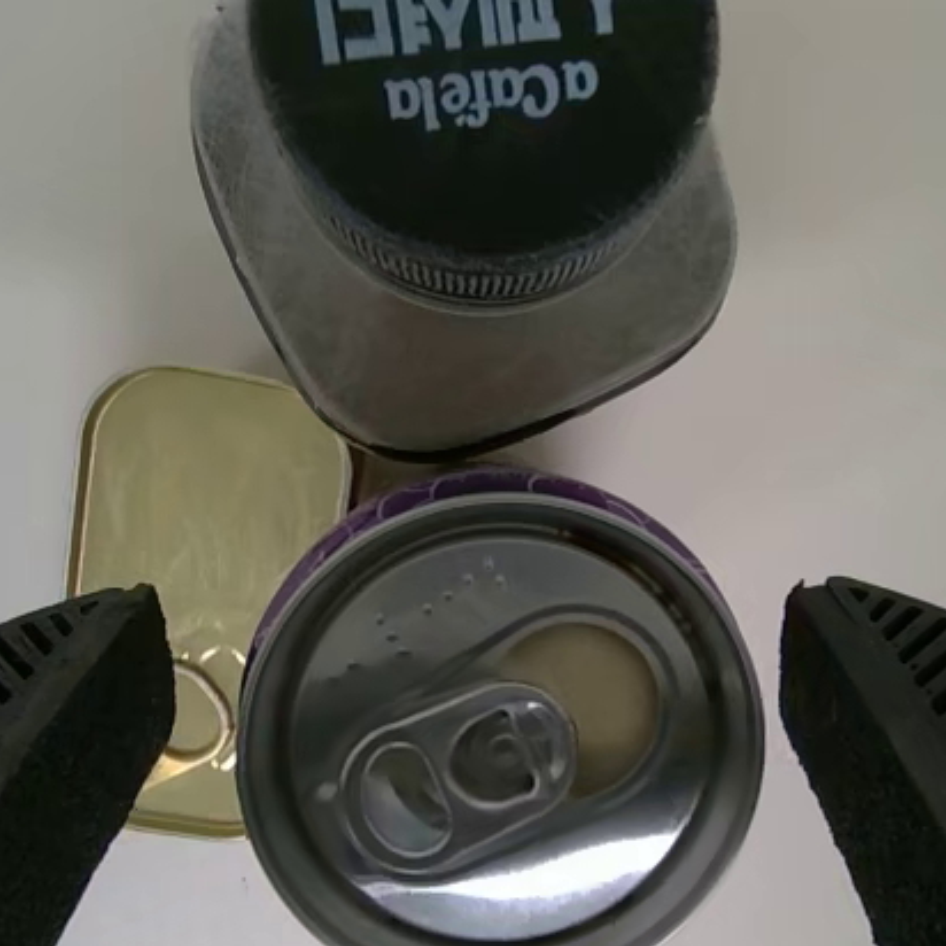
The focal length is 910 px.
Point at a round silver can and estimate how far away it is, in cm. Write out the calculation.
Position in the image: (501, 733)
Edges: (239, 732), (763, 732)
Apparent size = 763 - 239 = 524 px
Actual size ≈ 5.5 cm
Depth = focal length × actual size / apparent size = 910 × 5.5 / 524 = 9.6 cm
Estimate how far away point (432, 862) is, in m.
0.095
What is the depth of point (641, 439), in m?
0.244
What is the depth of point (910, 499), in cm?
25.3
